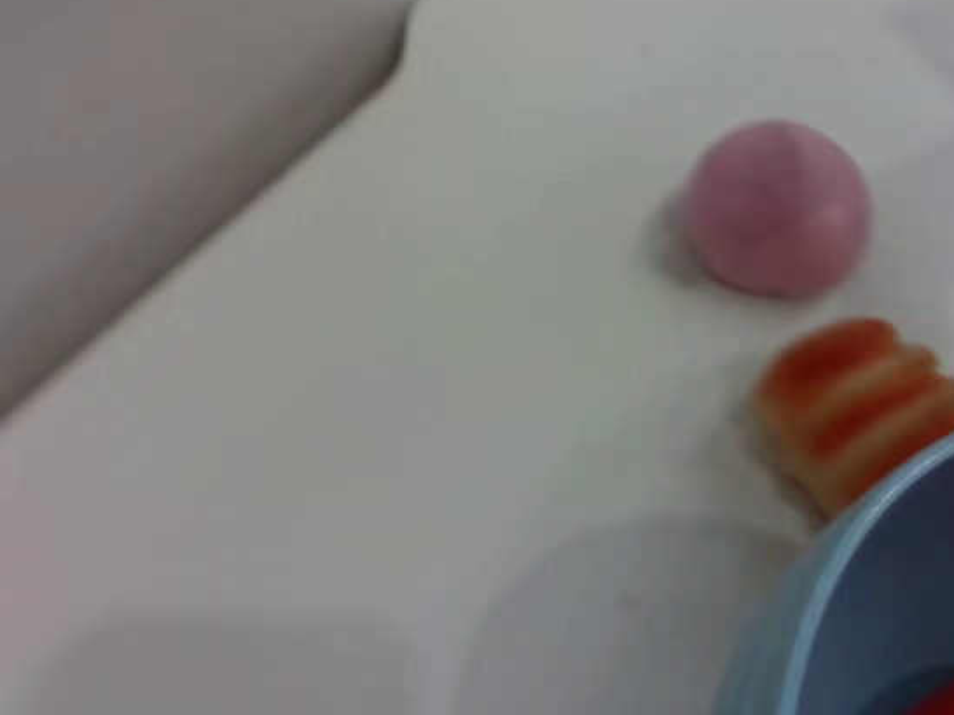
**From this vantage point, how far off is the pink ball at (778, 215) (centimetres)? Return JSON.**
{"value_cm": 37.1}

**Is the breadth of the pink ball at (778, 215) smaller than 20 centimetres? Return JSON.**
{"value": true}

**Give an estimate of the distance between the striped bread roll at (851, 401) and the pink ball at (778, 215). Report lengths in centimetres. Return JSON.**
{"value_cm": 7.6}

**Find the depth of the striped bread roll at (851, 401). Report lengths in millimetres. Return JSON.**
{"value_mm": 325}

